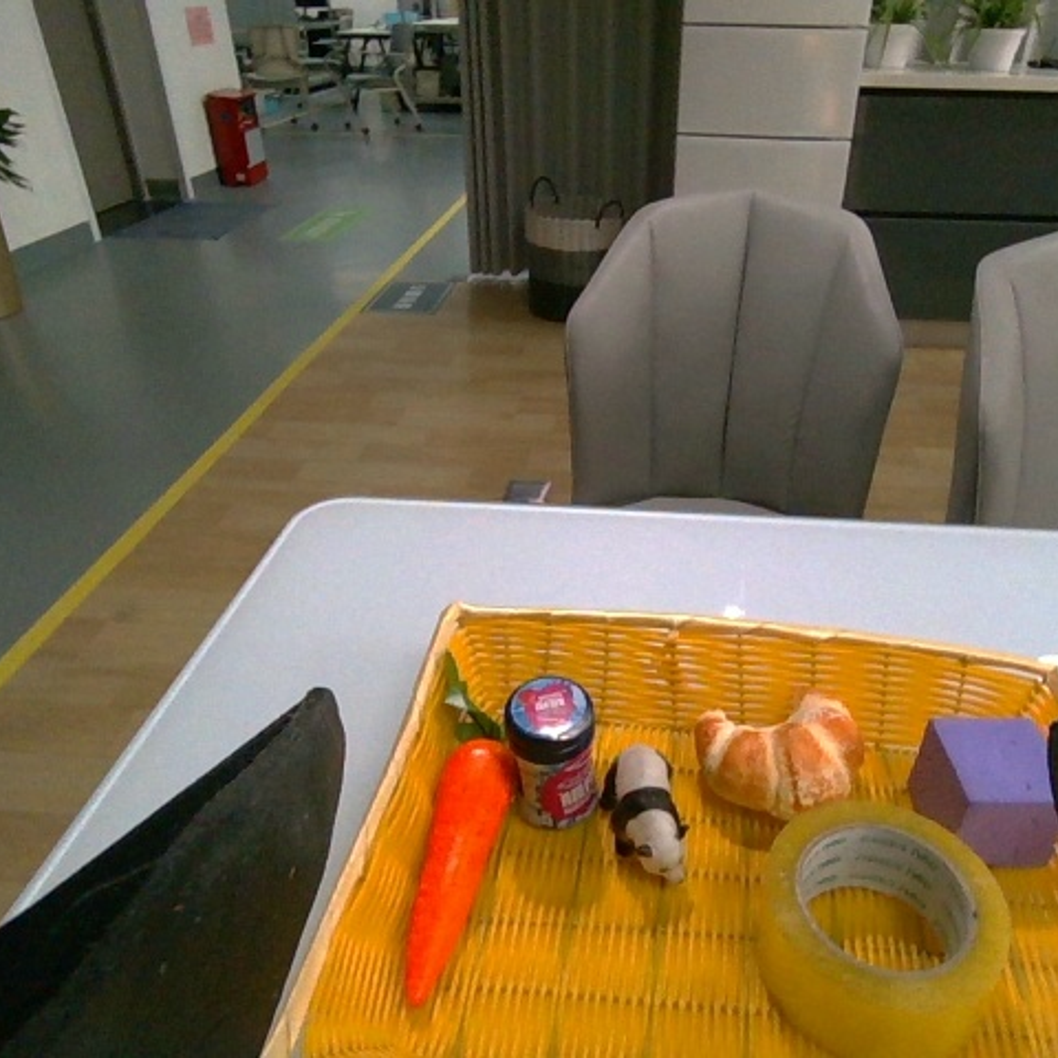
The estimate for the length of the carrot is 125 millimetres.
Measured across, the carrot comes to 30 millimetres.
